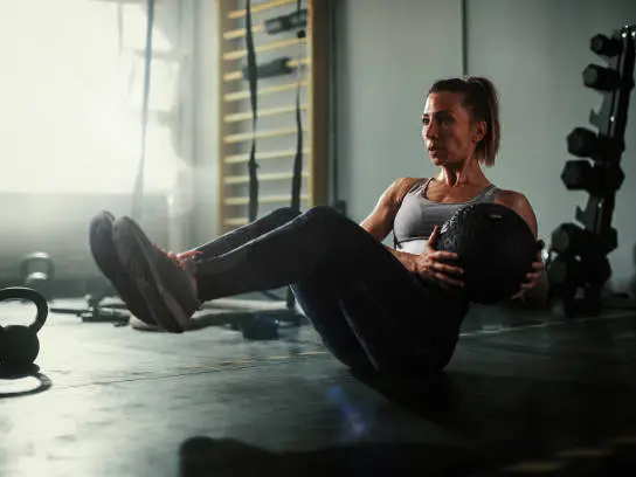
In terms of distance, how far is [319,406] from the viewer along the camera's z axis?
165cm

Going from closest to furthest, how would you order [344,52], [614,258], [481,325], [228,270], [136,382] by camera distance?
[228,270]
[136,382]
[481,325]
[614,258]
[344,52]

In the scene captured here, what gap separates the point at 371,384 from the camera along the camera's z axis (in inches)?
74.5

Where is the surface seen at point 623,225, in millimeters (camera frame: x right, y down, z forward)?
(1588, -70, 4087)

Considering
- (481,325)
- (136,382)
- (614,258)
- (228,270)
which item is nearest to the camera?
(228,270)

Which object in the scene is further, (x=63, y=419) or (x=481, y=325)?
(x=481, y=325)

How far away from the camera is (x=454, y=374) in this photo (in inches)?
81.7

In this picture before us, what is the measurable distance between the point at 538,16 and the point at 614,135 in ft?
3.07

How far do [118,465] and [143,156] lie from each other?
5.63ft

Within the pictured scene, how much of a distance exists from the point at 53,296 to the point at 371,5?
292cm

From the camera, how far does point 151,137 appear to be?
608 centimetres

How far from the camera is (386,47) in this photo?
5.09m

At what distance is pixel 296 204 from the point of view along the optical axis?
2479 millimetres

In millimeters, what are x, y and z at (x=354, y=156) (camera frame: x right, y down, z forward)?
(246, -552, 5269)

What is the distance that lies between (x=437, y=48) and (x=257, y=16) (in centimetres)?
159

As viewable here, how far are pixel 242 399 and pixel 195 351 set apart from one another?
0.95 m

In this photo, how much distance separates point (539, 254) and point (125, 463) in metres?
0.94

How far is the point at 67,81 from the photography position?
5467 millimetres

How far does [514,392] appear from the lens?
1.82 meters

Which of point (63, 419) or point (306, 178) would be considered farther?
point (306, 178)

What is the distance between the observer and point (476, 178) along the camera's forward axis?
1.93 meters

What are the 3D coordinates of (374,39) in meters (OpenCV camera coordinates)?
(0.37, -1.31, 5.17)

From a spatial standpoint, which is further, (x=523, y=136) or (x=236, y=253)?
(x=523, y=136)
